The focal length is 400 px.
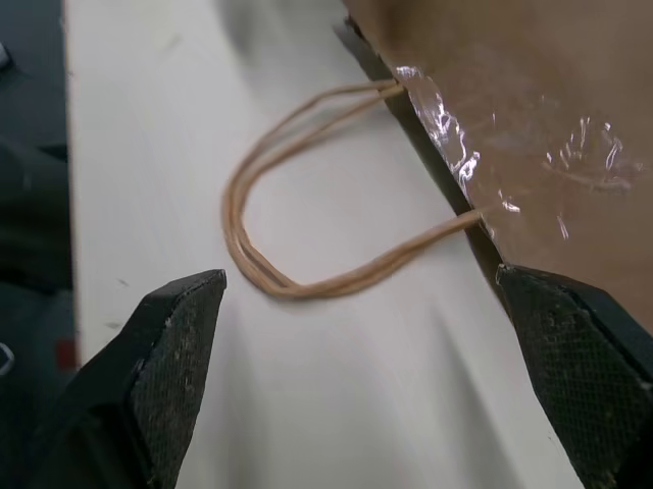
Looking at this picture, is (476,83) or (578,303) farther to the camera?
(476,83)

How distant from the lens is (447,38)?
0.170 metres

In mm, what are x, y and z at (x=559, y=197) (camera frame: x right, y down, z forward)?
(88, -18, 147)

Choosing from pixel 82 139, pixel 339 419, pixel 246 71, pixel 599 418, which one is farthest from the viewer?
pixel 246 71

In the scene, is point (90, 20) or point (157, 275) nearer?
point (157, 275)

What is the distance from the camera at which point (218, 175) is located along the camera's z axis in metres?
0.160

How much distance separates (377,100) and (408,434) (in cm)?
13.8

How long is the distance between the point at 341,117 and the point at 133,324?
0.463 feet

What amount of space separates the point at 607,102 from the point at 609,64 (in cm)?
1.3

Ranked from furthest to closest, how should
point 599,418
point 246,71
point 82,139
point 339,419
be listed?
point 246,71, point 82,139, point 339,419, point 599,418

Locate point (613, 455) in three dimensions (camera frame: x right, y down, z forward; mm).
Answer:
(46, 33, 63)

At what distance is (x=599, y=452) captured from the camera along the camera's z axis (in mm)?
66

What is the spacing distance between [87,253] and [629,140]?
0.192 meters

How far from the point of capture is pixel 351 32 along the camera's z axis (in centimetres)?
20.8

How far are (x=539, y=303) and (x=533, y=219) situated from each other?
76mm

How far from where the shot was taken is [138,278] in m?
0.138

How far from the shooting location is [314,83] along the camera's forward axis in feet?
0.622

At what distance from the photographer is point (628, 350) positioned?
6.1 centimetres

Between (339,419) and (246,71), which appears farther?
(246,71)

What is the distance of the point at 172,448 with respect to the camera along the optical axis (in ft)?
0.228

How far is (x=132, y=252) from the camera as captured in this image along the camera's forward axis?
141mm

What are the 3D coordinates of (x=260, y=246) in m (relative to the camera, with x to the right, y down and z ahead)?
(-0.023, 0.000, 0.151)

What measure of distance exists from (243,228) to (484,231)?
9.4 cm
